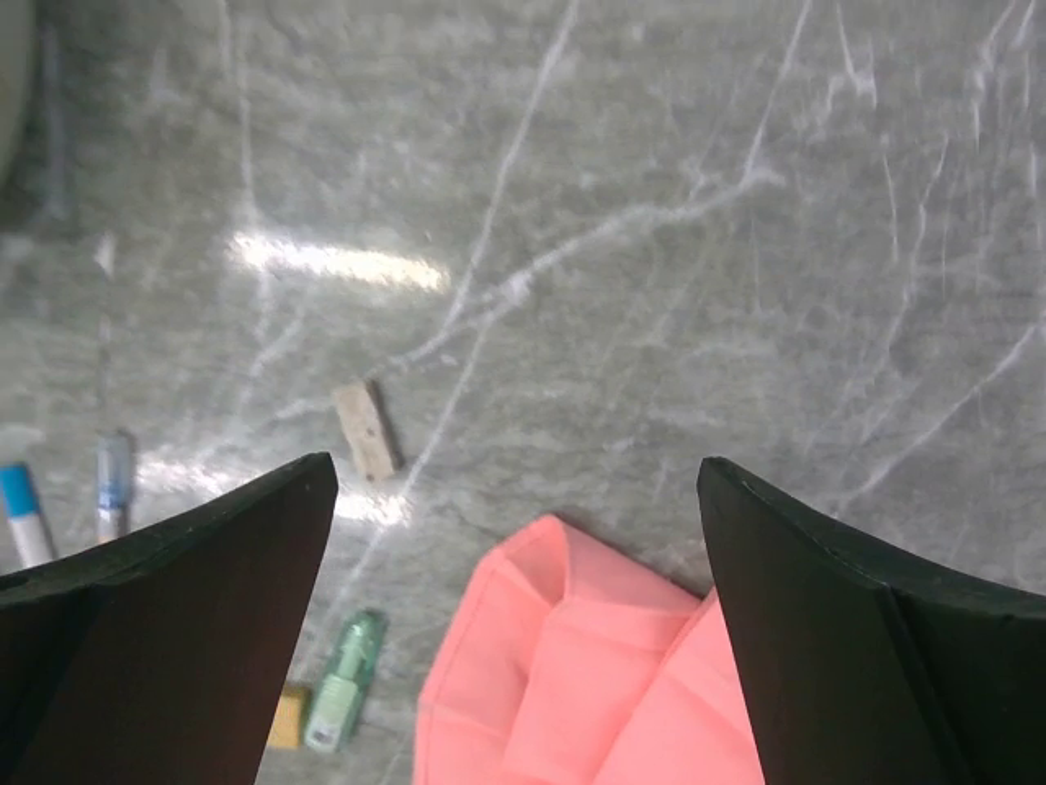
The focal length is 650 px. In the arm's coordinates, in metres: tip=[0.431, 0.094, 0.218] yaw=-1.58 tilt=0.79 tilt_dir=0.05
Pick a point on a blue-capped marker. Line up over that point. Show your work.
Blue-capped marker: pixel (26, 524)
Where the gripper would land: (552, 388)
Offset right in the picture ≈ -0.307 m
Offset up in the picture ≈ -0.080 m
Picture right, in the arm's axes = (cos(yaw), sin(yaw)) = (cos(-1.58), sin(-1.58)) = (-0.009, -1.000)
Picture up, in the arm's axes = (-sin(yaw), cos(yaw)) = (1.000, -0.009)
Move = offset right · picture right + offset up · picture up = -0.307 · (-0.009, -1.000) + (-0.080) · (1.000, -0.009) = (-0.077, 0.308) m
Target = tip + move = (0.431, 0.094) + (-0.077, 0.308) = (0.354, 0.402) m
Length of the move = √((-0.077)² + 0.308²) = 0.317 m
Already lined up (within 0.02 m)? 0.317 ≥ 0.02, so no
